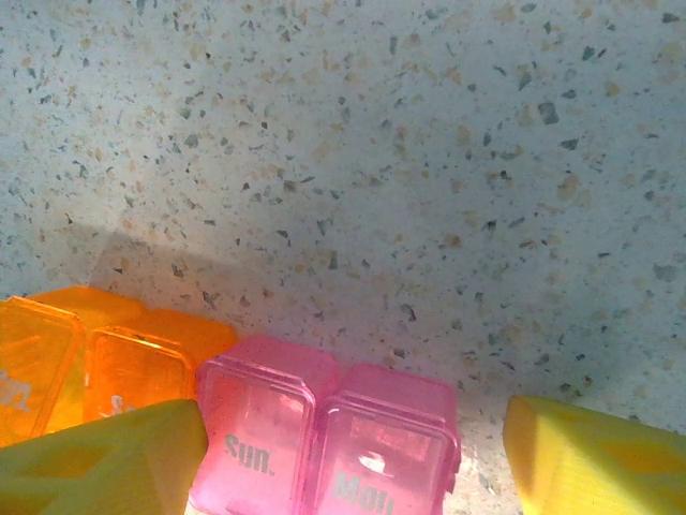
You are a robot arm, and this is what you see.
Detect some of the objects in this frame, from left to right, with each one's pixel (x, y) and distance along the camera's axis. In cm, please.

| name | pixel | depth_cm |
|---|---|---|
| orange plastic pill organizer | [43, 336] | 9.8 |
| orange plastic pill organizer | [153, 357] | 9.3 |
| pink plastic pill organizer | [287, 436] | 8.9 |

